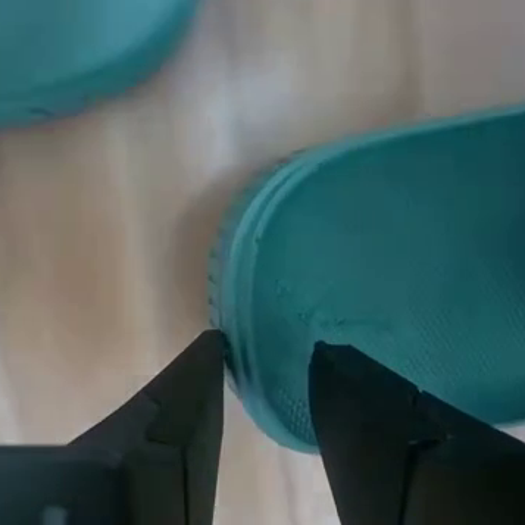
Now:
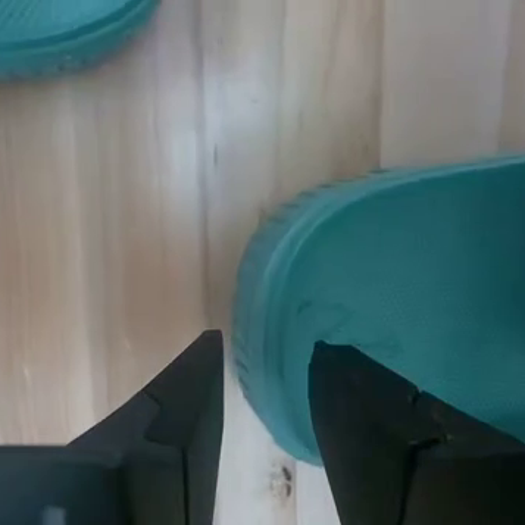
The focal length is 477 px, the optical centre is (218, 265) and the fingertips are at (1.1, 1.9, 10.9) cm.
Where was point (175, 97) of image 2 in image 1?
[215, 102]
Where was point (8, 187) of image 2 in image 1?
[69, 207]
